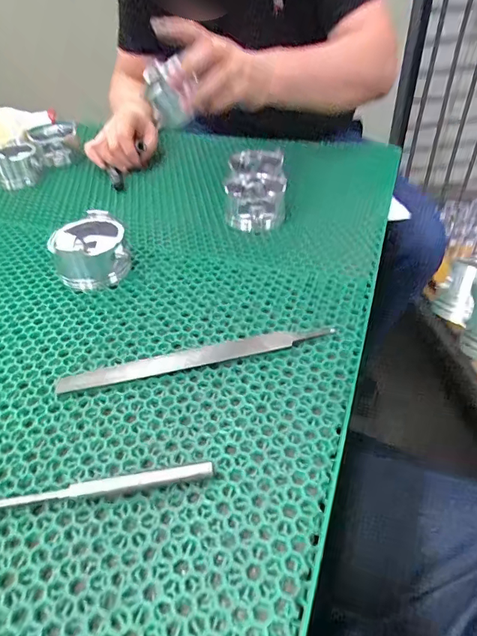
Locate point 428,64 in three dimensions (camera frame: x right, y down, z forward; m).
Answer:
(0.461, -0.614, 1.062)

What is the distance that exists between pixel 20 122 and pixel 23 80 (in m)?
0.806

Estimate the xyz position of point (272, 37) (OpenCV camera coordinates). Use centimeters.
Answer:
(6.8, -55.6, 86.6)

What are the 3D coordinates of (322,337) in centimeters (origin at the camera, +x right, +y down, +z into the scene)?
(7.7, 1.7, 39.7)

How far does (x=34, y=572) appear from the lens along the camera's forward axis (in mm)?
260

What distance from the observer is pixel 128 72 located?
33.46 inches

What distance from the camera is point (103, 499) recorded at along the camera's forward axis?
29.1 centimetres

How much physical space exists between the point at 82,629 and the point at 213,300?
0.934 feet

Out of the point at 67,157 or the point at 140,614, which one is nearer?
the point at 140,614

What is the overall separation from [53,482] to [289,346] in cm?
21.2

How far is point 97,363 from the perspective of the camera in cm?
38.5

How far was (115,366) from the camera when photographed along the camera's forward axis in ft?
1.240

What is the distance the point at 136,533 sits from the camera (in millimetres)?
276

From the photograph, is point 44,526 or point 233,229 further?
point 233,229

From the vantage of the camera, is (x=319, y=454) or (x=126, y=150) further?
(x=126, y=150)

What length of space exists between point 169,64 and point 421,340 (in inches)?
32.84

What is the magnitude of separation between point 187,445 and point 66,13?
1386 millimetres

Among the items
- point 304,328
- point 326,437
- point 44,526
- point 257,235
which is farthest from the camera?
point 257,235

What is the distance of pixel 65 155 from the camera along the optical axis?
2.366ft

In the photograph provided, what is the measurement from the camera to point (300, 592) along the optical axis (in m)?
0.249

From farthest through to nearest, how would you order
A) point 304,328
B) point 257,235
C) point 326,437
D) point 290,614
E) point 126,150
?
point 126,150 > point 257,235 > point 304,328 > point 326,437 > point 290,614

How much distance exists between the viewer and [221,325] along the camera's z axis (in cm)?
41.5

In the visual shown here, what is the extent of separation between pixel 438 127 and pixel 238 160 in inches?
35.89
